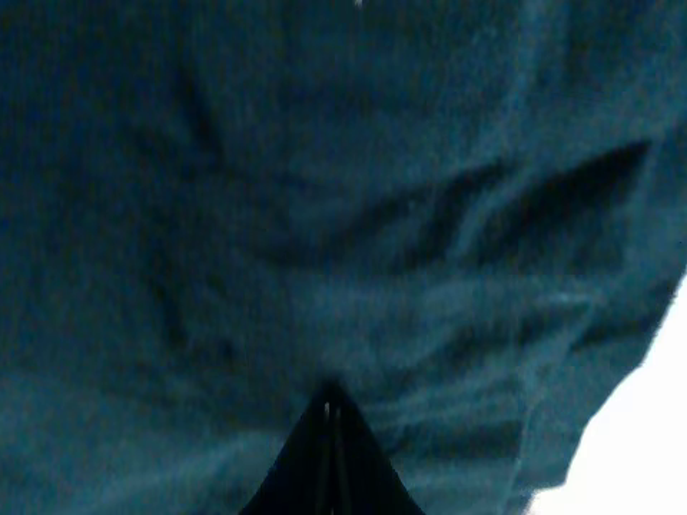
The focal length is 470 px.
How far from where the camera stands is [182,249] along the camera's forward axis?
0.090 m

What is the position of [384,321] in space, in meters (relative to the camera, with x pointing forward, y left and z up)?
(0.095, -0.008, -0.013)

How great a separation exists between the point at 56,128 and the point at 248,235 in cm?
3.8

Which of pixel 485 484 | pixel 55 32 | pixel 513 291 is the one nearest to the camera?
pixel 55 32

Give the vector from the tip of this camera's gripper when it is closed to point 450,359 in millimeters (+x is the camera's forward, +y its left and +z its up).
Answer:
(3, -25, 13)

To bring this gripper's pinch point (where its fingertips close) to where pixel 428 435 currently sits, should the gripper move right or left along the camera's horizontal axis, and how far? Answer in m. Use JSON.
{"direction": "right", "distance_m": 0.022}

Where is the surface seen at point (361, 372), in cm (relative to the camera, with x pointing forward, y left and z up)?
(9.9, -0.4, -2.4)

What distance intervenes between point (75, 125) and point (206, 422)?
69 millimetres

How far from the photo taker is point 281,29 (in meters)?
0.073

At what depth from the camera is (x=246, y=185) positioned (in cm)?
8.5

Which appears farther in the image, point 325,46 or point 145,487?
point 145,487

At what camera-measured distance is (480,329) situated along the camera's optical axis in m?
0.096

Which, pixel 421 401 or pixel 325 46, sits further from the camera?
pixel 421 401

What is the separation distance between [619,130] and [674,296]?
0.117 ft

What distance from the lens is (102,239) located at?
0.089 meters

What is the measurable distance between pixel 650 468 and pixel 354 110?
0.113 metres

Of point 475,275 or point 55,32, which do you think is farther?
point 475,275

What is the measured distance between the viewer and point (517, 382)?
0.101m

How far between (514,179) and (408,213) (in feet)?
0.069

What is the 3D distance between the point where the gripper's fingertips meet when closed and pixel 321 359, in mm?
13

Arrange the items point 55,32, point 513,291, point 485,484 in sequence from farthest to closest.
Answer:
point 485,484
point 513,291
point 55,32

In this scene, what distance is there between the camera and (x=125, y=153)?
0.082 meters

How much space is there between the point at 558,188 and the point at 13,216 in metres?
0.104

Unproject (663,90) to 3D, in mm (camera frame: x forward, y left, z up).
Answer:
(81, -55, 29)

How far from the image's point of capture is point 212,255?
0.090 m

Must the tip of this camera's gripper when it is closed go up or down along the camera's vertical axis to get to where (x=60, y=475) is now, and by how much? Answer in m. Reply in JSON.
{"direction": "down", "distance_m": 0.020}

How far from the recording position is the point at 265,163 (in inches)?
3.28
